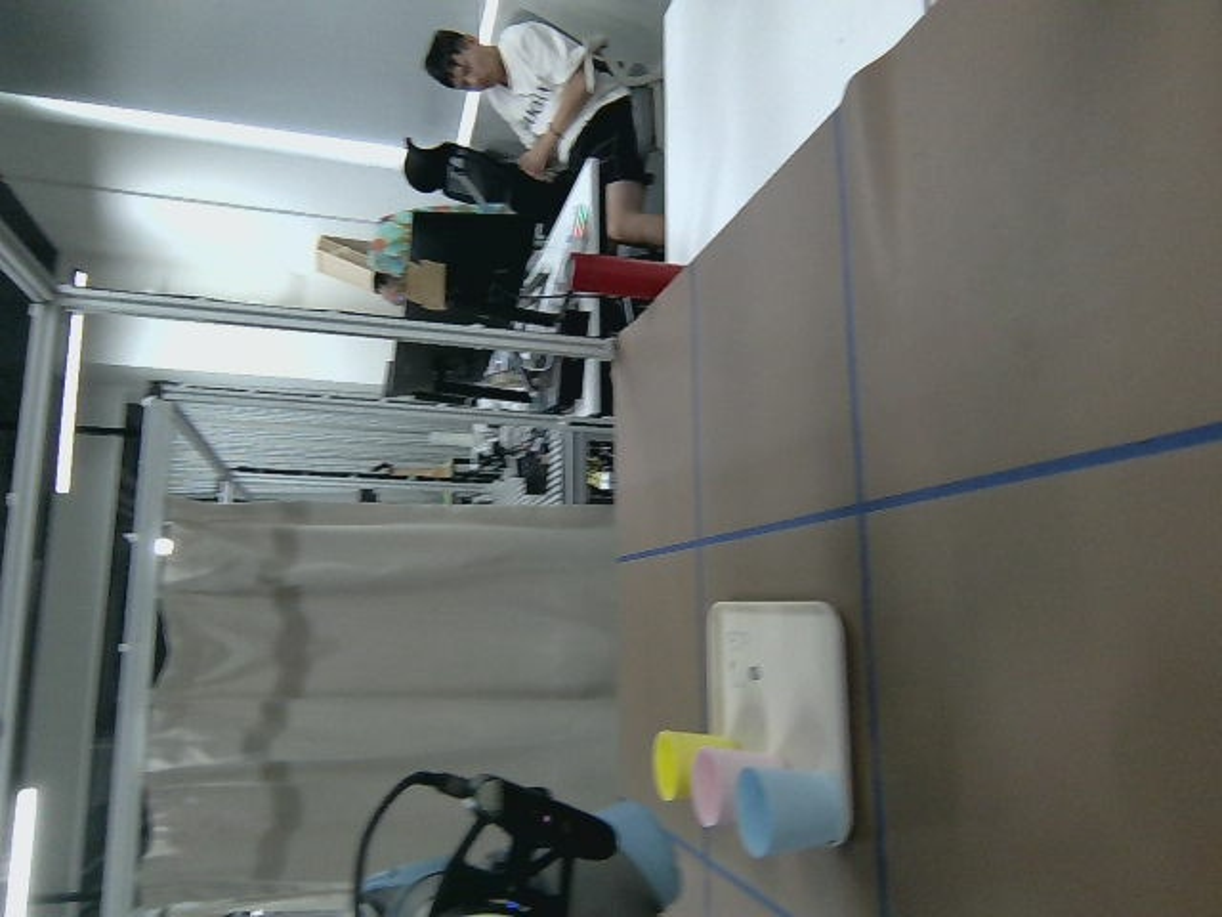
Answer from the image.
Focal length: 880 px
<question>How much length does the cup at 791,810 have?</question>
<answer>4.0 in</answer>
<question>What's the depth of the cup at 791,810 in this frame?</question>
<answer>30.2 in</answer>
